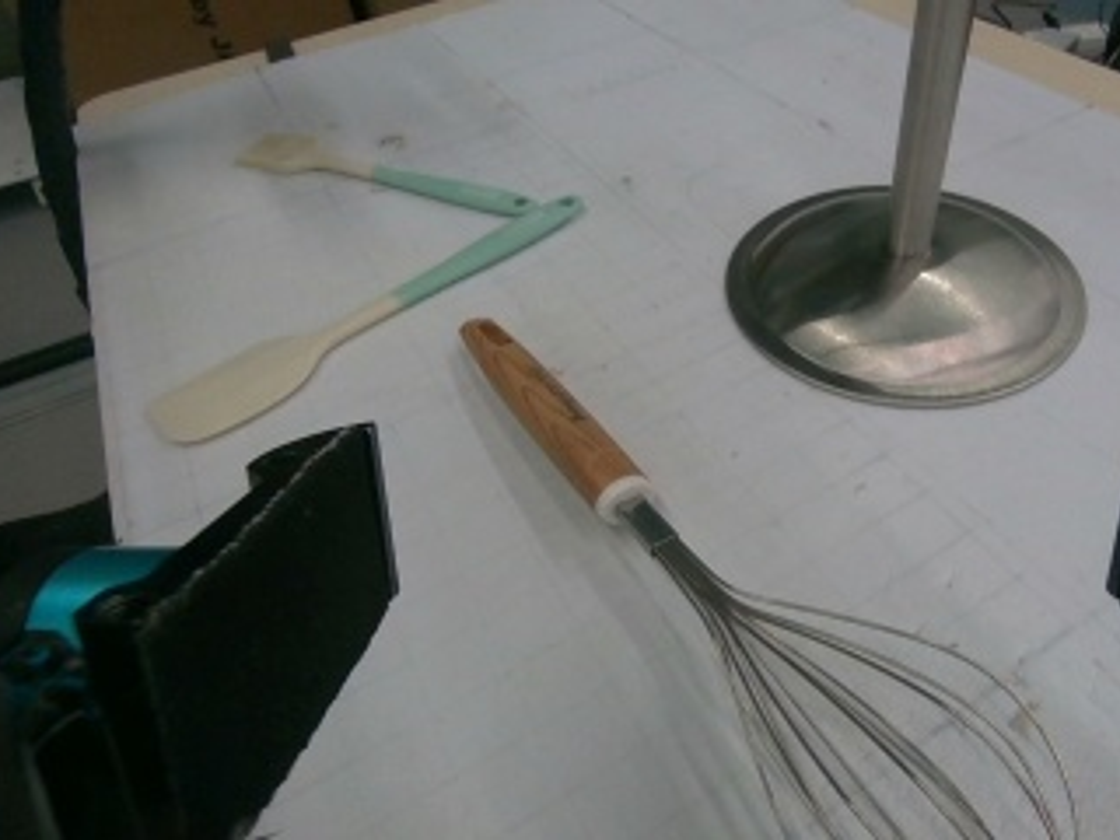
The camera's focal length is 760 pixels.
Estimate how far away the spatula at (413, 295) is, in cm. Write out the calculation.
Physical size ≈ 20.9 cm
Edges: (157, 432), (584, 205)
Size in pixels = √((584 - 157)² + (432 - 205)²) = 484 px
Distance = focal length · physical size / size in pixels = 760 · 20.9 / 484 = 32.8 cm
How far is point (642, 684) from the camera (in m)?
0.214
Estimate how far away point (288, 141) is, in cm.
44.9
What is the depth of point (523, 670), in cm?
21.9
